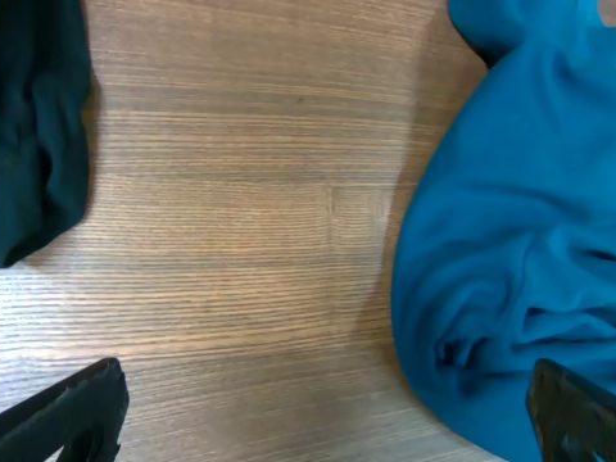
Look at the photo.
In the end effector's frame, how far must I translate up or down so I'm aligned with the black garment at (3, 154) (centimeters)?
up by 2.3 centimeters
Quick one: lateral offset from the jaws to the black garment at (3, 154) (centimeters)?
left by 14.4 centimeters
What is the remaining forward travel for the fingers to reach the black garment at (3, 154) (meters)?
around 0.108 meters
